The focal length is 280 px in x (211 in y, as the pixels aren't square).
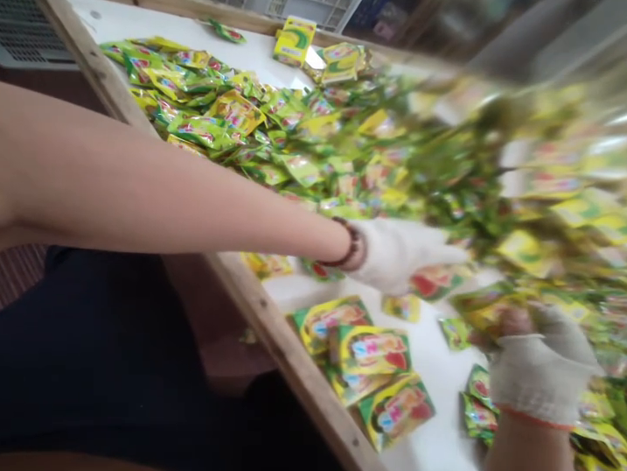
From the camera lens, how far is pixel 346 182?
0.38m

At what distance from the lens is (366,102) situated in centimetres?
52.5

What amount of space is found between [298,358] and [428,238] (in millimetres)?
190

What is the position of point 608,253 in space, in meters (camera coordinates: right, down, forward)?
(0.462, 0.039, 0.462)

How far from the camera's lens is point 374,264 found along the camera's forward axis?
9.31 inches

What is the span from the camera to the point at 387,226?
26.1 centimetres

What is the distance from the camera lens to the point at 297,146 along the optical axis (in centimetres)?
37.6

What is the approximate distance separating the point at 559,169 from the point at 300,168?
1.368ft

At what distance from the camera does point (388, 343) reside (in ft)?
0.90

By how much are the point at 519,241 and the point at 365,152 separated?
330 mm

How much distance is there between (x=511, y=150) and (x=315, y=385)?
539 millimetres

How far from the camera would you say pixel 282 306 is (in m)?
0.27

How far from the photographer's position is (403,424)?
25.2cm

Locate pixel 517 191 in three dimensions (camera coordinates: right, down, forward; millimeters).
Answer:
(325, -90, 473)

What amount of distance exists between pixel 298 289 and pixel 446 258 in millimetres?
152

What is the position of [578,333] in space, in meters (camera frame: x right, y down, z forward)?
(0.225, 0.112, 0.240)

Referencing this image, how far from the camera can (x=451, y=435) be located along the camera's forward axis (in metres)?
0.30
